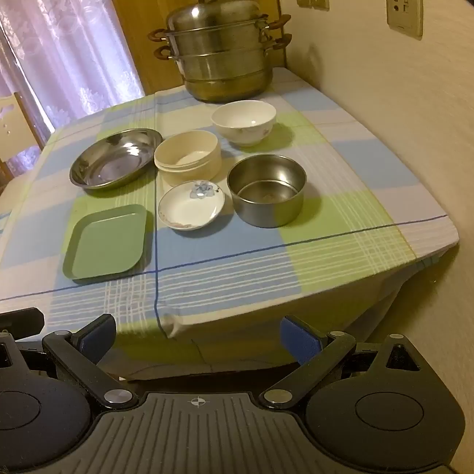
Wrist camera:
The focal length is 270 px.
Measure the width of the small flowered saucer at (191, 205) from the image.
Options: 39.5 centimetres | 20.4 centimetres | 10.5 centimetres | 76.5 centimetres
10.5 centimetres
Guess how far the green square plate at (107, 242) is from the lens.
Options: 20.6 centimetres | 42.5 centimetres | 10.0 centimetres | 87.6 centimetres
42.5 centimetres
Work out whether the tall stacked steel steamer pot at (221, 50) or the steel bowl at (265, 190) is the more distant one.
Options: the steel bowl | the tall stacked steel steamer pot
the tall stacked steel steamer pot
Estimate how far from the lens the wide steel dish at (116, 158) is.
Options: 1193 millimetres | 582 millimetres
582 millimetres
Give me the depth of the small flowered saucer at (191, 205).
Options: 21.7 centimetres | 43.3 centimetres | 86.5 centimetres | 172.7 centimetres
43.3 centimetres
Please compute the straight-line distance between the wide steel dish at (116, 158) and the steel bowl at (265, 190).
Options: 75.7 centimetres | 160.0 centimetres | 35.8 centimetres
35.8 centimetres
